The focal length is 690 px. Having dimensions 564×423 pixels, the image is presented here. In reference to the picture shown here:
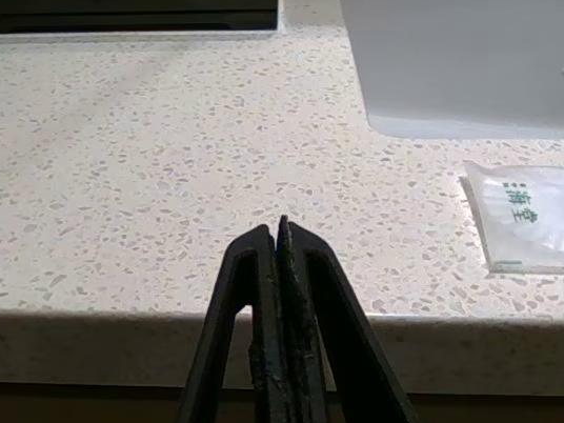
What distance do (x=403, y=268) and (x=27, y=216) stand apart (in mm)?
157

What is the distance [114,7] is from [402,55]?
267 millimetres

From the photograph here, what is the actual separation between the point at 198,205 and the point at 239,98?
108mm

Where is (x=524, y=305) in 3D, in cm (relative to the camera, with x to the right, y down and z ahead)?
(8.4, 3.4, 24.4)

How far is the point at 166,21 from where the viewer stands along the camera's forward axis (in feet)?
1.511

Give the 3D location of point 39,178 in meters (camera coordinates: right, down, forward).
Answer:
(-0.113, -0.015, 0.309)

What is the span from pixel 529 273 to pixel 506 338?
0.097ft

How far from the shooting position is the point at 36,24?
0.460 metres

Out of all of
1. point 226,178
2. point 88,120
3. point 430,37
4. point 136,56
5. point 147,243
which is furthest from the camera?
point 430,37

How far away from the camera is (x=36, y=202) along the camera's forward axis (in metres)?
0.293

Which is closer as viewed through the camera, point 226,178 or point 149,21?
point 226,178

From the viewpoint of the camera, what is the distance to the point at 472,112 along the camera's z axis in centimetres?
64.6

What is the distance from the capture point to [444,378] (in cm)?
25.1

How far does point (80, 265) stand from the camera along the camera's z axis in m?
0.257

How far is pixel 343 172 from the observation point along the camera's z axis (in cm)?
31.6

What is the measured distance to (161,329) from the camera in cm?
24.1

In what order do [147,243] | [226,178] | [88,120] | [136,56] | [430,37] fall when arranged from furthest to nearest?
[430,37] > [136,56] > [88,120] > [226,178] > [147,243]

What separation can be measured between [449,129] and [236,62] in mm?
284

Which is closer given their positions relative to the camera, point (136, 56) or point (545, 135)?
point (136, 56)

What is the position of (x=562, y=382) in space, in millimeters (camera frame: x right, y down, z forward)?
(102, 63, 254)

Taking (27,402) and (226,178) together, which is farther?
(226,178)

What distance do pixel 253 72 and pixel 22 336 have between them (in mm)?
226

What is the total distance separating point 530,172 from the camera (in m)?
0.299
